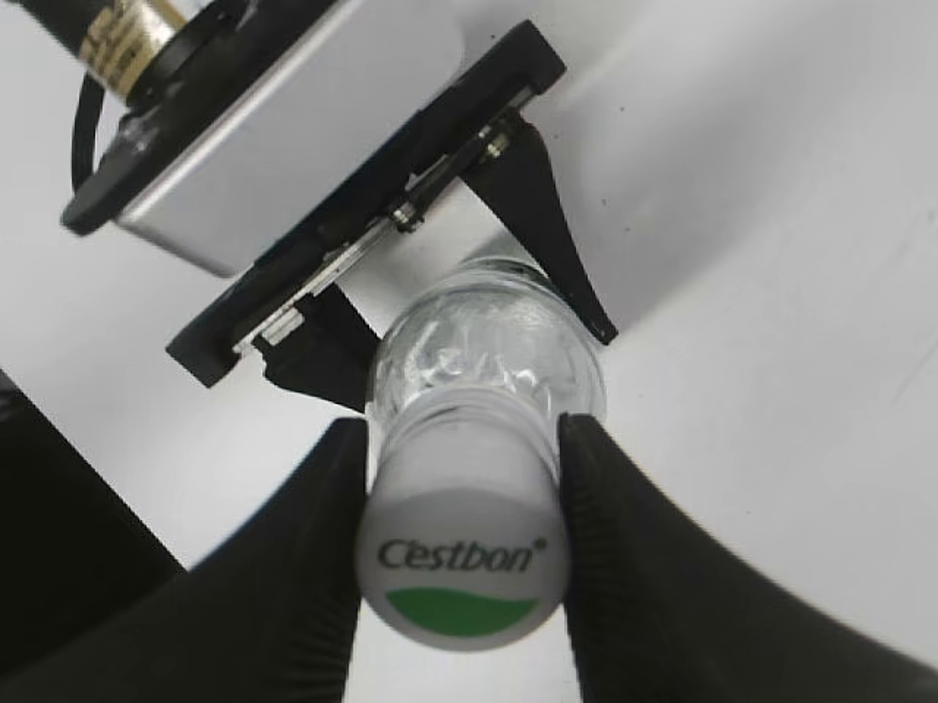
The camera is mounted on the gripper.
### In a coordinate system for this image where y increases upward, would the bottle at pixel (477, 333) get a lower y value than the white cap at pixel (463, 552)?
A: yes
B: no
B

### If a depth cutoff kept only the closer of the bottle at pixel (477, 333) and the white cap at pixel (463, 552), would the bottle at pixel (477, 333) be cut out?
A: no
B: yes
B

